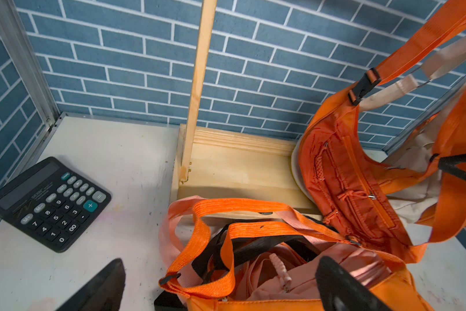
in this photo, which way does the black calculator have to slide to end up at the dark orange bag near (350, 179): right or left?
[A] left
[B] right

B

Is the black calculator too wide for gripper fingers that max out at 8 centimetres?
[A] No
[B] Yes

B

